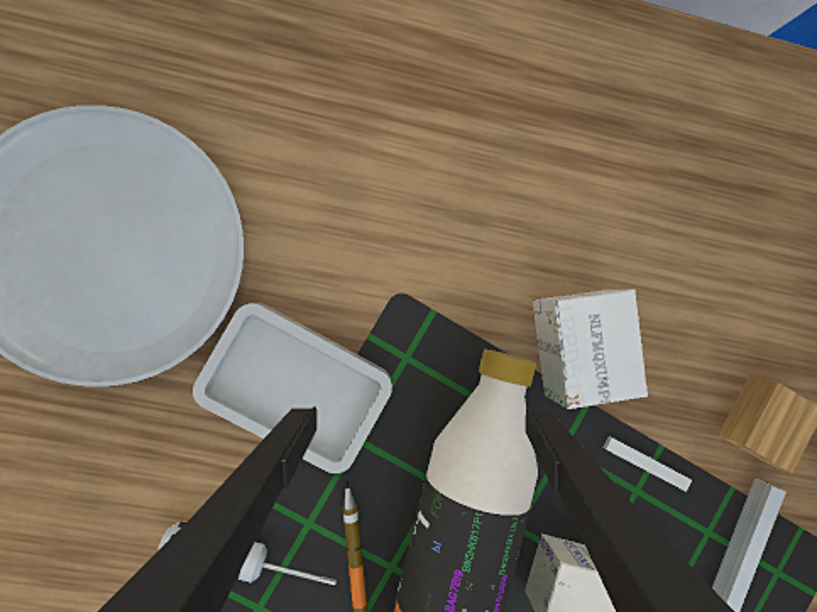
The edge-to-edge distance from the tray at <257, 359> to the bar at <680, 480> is 0.143 m.
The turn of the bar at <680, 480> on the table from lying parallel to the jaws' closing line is 28°.
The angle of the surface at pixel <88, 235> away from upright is 90°.
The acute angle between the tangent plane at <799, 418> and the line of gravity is 90°.
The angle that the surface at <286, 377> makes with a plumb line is 90°.
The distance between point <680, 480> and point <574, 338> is 0.134 m.
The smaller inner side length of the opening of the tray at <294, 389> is 0.053 m.
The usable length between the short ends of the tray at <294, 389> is 0.088 m.
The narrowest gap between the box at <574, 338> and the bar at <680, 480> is 0.033 m.
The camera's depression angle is 86°.
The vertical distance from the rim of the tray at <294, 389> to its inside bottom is 0.008 m.
